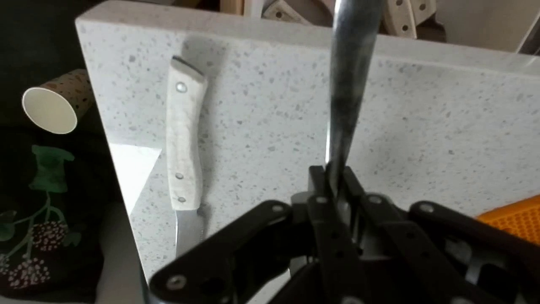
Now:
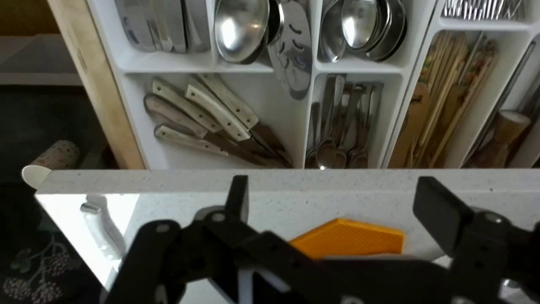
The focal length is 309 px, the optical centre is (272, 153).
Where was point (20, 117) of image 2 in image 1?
[30, 27]
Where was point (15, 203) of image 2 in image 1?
[4, 150]
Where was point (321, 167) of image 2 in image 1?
hidden
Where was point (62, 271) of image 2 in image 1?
[54, 246]
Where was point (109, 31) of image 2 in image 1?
out of view
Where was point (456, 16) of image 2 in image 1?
out of view
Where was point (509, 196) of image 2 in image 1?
out of view
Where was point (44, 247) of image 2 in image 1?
[35, 211]
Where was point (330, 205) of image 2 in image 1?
out of view
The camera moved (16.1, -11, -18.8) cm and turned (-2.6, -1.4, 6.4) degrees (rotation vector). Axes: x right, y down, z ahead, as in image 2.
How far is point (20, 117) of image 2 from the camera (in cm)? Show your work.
In image 1: (30, 27)
Lens distortion: small
Without the rotation = (30, 27) rotated by (2.6, 1.4, -6.4) degrees = (25, 41)
Shift in y = 41 - 117 = -76 px
Pixels from centre = 41 - 153 = -112 px
Depth = (focal length · move down - pixels from centre · move ahead) / shift = (309 · (-11) - (-112) · (-18.8)) / (-76) = (-3399 - 2105.6) / (-76) = -5504.6 / (-76) = 72.4 cm
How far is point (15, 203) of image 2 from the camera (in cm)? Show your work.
In image 1: (4, 150)
Lens distortion: small
Without the rotation = (4, 150) rotated by (2.6, 1.4, -6.4) degrees = (18, 165)
Shift in y = 165 - 203 = -38 px
Pixels from centre = 165 - 153 = 12 px
Depth = (focal length · move down - pixels from centre · move ahead) / shift = (309 · (-11) - 12 · (-18.8)) / (-38) = (-3399 - (-225.6)) / (-38) = -3173.4 / (-38) = 83.5 cm
